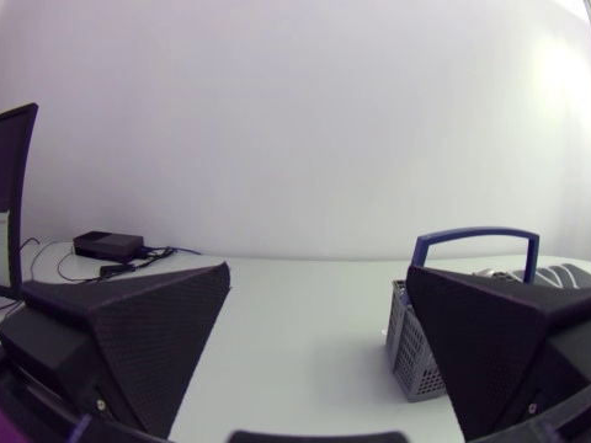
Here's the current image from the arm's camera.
Input: Which of these two is further from the camera: the point at (301, 289), the point at (216, 412)?
Output: The point at (301, 289)
Input: What's the distance from my viewpoint to the basket at (406, 351)? Round it.
Output: ~0.31 m
Input: the depth at the point at (323, 246)? Round it.
Output: ~0.82 m
Input: How far away from the viewer does the point at (292, 378) sit? Round it.
Output: ~0.35 m
Input: Any idea how far the point at (301, 289) is from the point at (323, 246)? Round it.
Output: ~0.22 m
